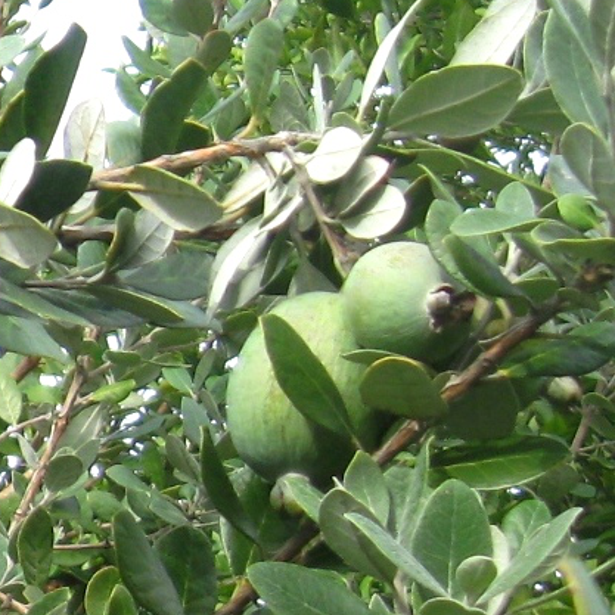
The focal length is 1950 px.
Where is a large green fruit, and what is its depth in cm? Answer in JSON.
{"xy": [275, 412], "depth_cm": 70.9}
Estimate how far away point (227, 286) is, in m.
0.732
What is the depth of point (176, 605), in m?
0.774
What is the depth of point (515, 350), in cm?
69.1
